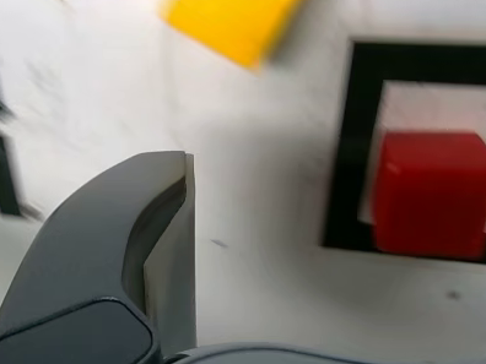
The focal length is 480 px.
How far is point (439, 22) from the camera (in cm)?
18.7
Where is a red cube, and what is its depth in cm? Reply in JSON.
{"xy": [438, 179], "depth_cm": 17.8}
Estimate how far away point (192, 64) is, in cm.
21.7
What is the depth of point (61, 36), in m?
0.22
